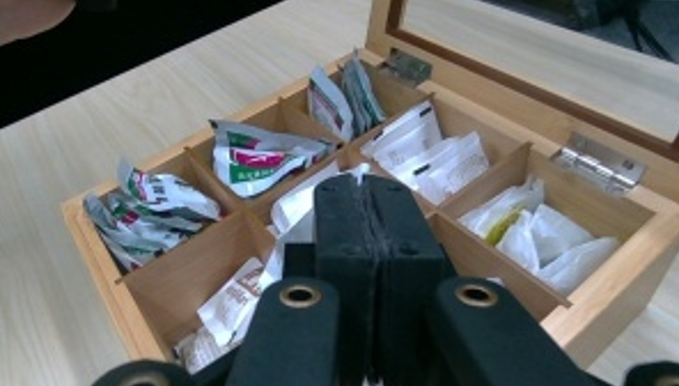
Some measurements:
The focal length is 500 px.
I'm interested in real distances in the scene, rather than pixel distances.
distance from the spot at pixel column 189, row 295 to the spot at pixel column 446, row 322 is roughly 22.2 centimetres
The estimated depth of the spot at pixel column 189, row 295 from the camera is 26.5 centimetres.
The z-distance from the camera to the spot at pixel column 485, row 99 is 29.5 centimetres.
The direct distance between the spot at pixel column 560, row 70 and the spot at pixel column 485, row 99 works out to 4.3 centimetres.
The nearer to the camera, of the spot at pixel column 441, row 332 and the spot at pixel column 560, row 70, is the spot at pixel column 441, row 332.
